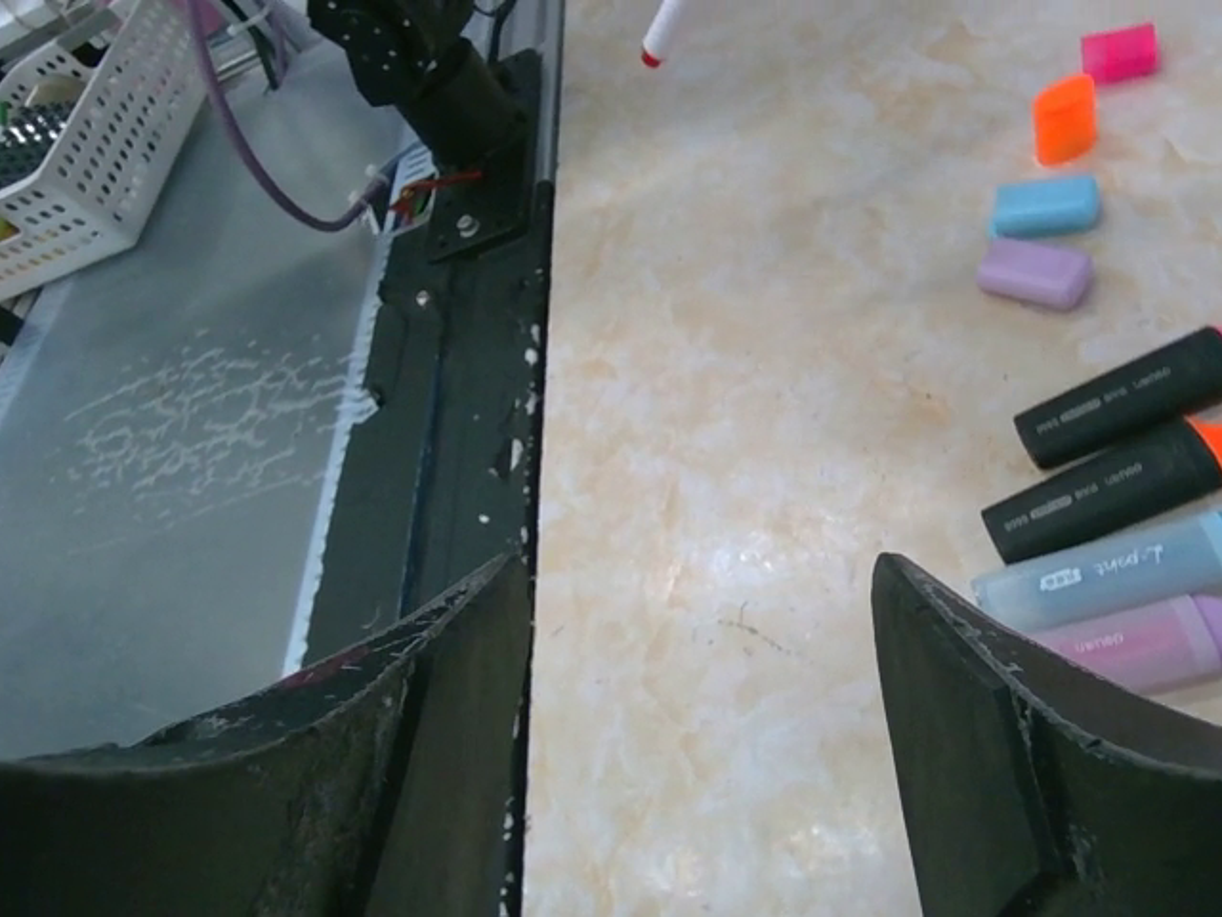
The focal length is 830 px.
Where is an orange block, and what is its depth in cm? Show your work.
Location: (1068, 104)
Opposite edges: (1033, 120), (1094, 118)
Size in pixels = √((1094 - 1033)² + (120 - 118)²) = 61 px
True size ≈ 2.7 cm
Distance = focal length × true size / size in pixels = 830 × 2.7 / 61 = 36.7 cm
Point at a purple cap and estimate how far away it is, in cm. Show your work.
Location: (1033, 272)
Opposite edges: (984, 259), (1090, 286)
Size in pixels = √((1090 - 984)² + (286 - 259)²) = 109 px
True size ≈ 4.2 cm
Distance = focal length × true size / size in pixels = 830 × 4.2 / 109 = 32.0 cm
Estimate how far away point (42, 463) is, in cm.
55.9
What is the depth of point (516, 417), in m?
0.416
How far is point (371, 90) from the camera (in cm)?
48.2
